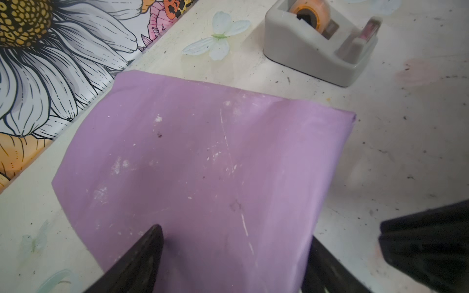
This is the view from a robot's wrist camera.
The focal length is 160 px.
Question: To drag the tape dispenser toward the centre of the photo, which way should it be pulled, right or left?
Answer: left

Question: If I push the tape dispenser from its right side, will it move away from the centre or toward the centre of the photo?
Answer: toward the centre

